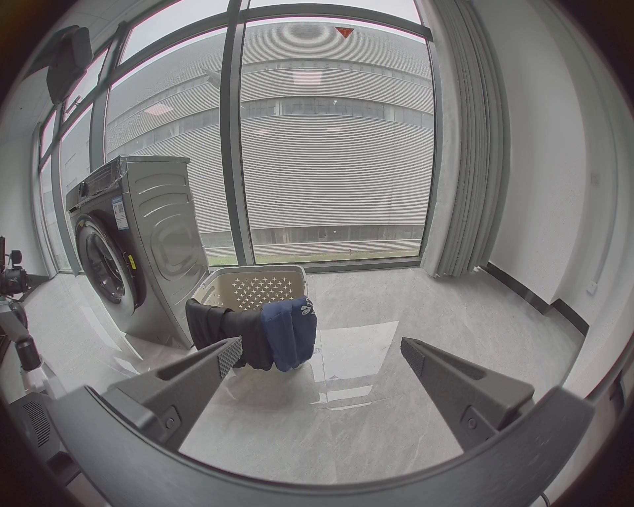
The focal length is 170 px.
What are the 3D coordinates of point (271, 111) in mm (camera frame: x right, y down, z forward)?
(-298, -924, 902)

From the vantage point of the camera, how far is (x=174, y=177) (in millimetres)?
569

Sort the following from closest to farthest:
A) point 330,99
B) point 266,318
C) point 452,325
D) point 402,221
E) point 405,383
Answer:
1. point 266,318
2. point 405,383
3. point 452,325
4. point 330,99
5. point 402,221

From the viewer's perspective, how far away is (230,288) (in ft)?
2.247

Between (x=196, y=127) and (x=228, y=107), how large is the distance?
32.1cm

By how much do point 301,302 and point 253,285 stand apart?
332 millimetres

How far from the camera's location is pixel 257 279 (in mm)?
686

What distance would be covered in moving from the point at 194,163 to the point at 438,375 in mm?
1457

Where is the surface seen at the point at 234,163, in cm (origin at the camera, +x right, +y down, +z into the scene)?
(-50.8, -55.4, 92.5)

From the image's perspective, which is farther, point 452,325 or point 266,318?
point 452,325

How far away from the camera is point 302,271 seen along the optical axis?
2.076 ft

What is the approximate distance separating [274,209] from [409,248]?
116.6 centimetres

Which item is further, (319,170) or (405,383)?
(319,170)

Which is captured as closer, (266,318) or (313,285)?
(266,318)

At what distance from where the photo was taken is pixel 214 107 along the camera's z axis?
2.667ft

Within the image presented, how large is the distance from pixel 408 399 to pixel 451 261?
1051mm

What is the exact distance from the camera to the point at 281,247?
130.1cm

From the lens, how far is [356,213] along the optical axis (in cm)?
124.3

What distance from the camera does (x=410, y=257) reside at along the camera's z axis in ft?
4.677

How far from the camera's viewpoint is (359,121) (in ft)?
3.187

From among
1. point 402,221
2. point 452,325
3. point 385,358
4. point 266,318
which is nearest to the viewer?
point 266,318

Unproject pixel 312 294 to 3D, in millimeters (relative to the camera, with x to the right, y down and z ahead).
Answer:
(-30, 263, 1069)

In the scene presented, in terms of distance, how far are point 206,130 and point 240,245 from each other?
838 mm
